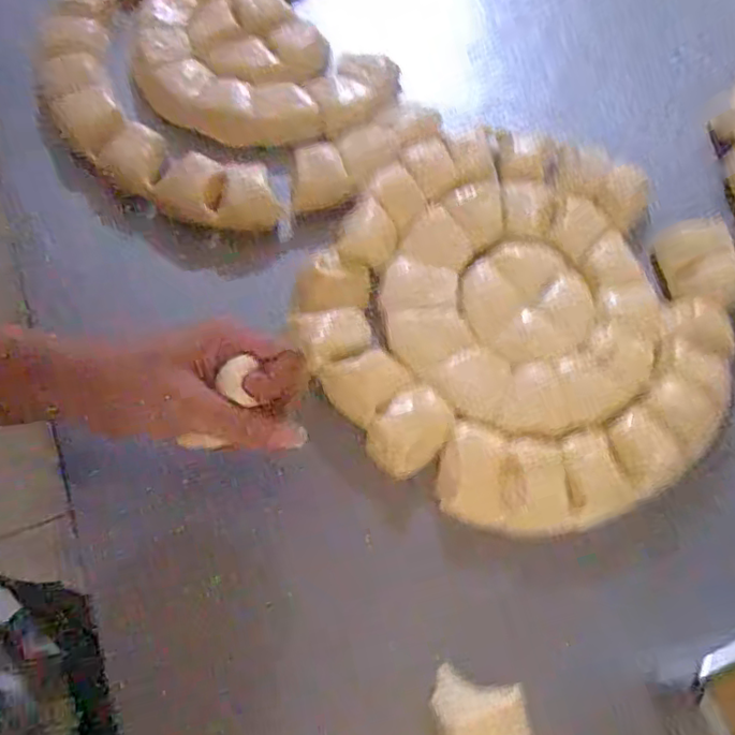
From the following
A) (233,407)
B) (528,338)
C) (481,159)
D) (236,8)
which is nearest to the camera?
(233,407)

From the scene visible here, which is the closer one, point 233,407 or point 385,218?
point 233,407

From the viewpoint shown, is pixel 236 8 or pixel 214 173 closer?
pixel 214 173

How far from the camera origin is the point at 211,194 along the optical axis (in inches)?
17.82

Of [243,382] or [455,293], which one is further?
[455,293]

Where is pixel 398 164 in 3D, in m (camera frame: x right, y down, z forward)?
(0.022, -0.143, 0.459)

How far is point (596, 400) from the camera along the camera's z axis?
398mm

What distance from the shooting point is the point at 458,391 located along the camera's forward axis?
0.406 metres

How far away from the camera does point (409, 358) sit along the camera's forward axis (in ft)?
1.357

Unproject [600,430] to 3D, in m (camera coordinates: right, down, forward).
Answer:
(0.139, 0.038, 0.390)

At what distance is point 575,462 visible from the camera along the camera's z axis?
1.255ft

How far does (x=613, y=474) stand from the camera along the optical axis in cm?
37.9

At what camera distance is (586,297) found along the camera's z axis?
42.8 cm

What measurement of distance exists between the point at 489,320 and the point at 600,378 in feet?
0.251

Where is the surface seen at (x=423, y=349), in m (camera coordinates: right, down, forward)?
(0.036, -0.012, 0.415)

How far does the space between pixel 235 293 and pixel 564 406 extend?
0.752ft

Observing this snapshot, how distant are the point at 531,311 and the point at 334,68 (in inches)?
9.85

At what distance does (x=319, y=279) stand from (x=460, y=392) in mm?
118

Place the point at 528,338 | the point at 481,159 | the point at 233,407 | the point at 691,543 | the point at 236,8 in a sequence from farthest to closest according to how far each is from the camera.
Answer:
the point at 236,8 > the point at 481,159 > the point at 528,338 > the point at 691,543 > the point at 233,407

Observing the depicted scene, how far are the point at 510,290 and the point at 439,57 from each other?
0.506 metres

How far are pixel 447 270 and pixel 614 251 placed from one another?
115 mm

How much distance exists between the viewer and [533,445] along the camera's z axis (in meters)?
0.389

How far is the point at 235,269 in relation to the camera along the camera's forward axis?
45.5 centimetres
